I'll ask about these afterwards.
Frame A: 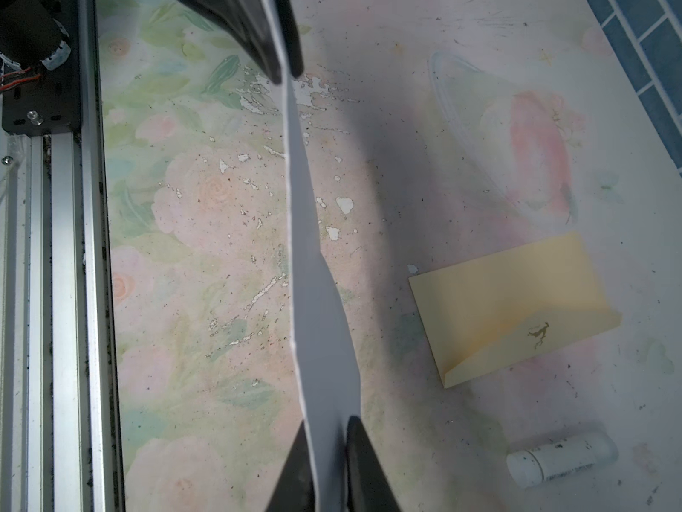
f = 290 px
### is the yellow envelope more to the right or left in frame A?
right

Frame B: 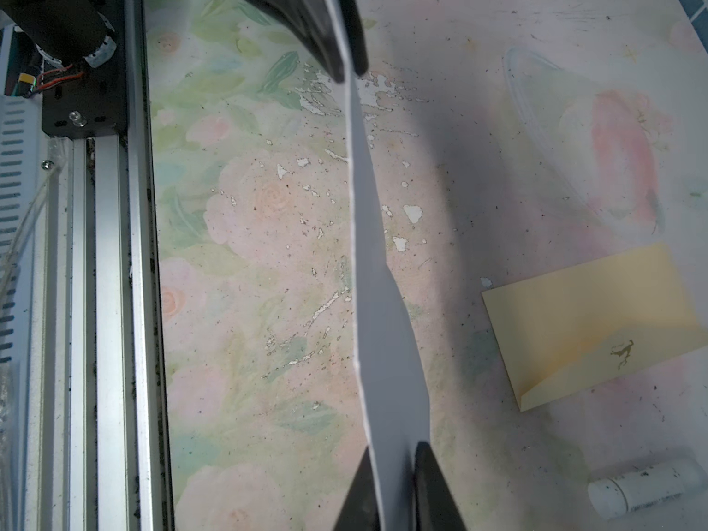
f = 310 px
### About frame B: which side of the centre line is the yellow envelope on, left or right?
right

